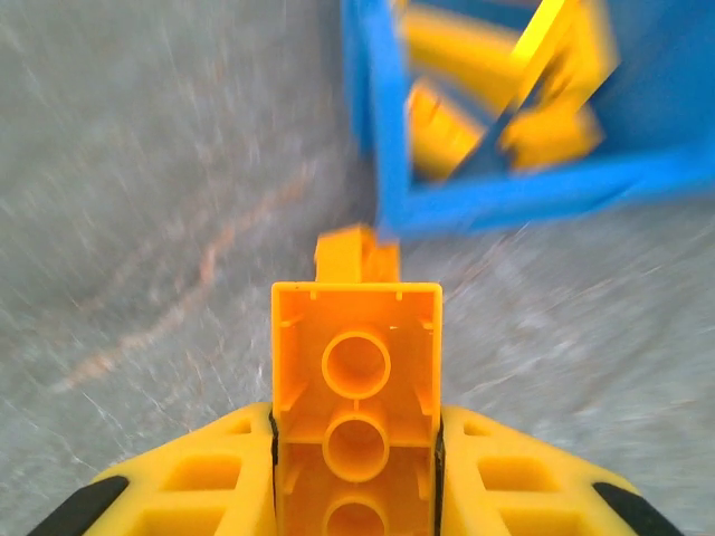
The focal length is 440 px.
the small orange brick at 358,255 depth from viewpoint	8.3in
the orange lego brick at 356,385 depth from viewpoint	3.3in
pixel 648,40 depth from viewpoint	8.3in
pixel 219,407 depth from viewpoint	8.8in
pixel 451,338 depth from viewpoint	9.1in
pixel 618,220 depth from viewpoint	9.7in
